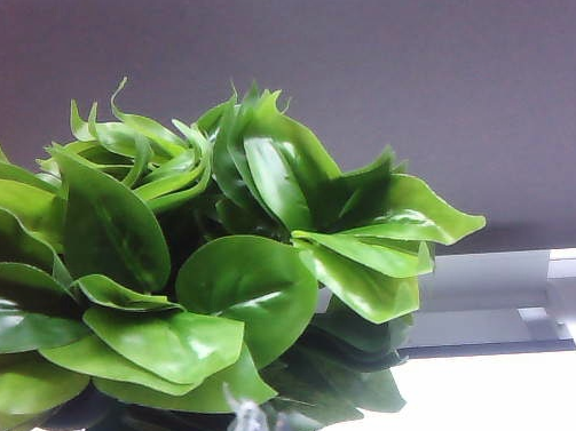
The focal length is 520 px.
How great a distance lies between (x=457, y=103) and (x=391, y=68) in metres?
0.08

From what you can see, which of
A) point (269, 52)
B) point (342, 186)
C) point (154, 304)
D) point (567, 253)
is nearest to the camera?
point (154, 304)

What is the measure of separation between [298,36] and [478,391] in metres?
0.37

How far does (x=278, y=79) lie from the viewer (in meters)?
0.50

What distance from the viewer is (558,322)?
539 millimetres

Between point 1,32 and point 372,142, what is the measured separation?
1.183ft

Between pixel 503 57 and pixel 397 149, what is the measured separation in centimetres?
13.0

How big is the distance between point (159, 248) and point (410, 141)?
0.38 m

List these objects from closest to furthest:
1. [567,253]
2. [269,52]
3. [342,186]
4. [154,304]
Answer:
[154,304], [342,186], [269,52], [567,253]

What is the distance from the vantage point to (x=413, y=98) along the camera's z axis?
50.7 centimetres

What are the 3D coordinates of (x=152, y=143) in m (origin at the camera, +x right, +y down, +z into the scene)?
(-0.064, -0.034, 0.251)

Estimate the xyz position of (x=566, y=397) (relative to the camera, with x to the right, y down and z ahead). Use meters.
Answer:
(0.257, 0.168, 0.465)

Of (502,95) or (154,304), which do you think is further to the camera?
(502,95)

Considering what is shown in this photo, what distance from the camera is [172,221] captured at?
0.23 m

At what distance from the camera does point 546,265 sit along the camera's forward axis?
56.6 centimetres

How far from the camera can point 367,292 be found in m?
0.20

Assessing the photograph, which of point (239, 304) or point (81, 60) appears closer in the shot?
point (239, 304)

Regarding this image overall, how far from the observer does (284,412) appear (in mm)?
222

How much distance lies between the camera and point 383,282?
0.20 metres

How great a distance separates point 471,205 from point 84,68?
16.50 inches

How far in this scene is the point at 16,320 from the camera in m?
0.19

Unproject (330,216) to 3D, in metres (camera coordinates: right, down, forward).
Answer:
(0.020, 0.001, 0.239)

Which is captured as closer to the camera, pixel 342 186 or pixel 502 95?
pixel 342 186
